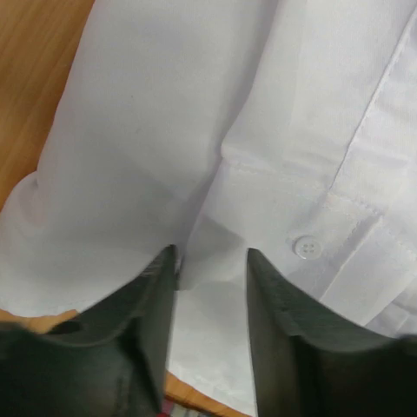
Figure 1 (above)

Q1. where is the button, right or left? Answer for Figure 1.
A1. Right

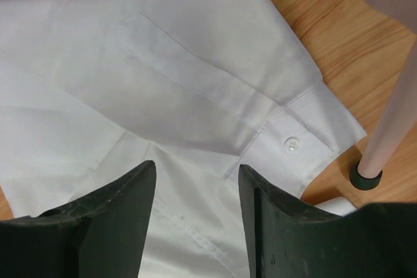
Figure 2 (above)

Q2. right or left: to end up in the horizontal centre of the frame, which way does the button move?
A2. Left

